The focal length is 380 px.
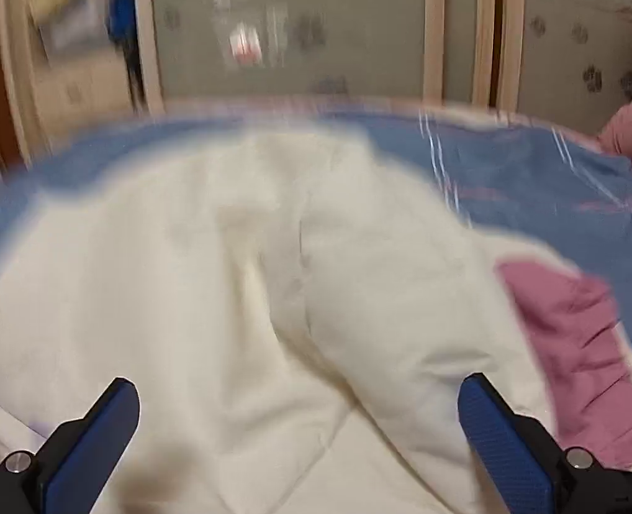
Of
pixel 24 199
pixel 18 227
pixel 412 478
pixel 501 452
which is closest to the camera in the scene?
pixel 501 452

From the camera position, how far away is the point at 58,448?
0.213ft

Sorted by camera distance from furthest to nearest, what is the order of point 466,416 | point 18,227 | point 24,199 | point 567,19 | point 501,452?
point 567,19 → point 24,199 → point 18,227 → point 466,416 → point 501,452

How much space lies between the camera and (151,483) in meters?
0.137

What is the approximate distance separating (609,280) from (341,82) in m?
0.790

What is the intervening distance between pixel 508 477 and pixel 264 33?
99.3 centimetres

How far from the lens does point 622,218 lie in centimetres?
40.7

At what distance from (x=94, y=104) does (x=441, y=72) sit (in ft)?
3.353

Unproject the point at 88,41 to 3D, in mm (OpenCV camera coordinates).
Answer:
(-693, -674, 887)

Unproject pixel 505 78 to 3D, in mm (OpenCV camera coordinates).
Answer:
(496, -467, 831)

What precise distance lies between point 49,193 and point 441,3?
3.003 ft

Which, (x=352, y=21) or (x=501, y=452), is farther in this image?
(x=352, y=21)

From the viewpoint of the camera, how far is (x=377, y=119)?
0.711 meters

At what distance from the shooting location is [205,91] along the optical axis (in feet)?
3.033

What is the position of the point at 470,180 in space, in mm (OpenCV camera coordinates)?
(213, -106, 489)

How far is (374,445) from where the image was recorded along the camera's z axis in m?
0.159

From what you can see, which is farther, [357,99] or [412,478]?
[357,99]

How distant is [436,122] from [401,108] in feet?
0.342

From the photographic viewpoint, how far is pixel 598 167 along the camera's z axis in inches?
21.61

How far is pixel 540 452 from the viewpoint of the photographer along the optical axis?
0.069m

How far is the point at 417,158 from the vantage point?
55.1cm

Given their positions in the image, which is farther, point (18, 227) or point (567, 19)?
point (567, 19)

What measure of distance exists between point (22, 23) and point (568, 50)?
1.693 m
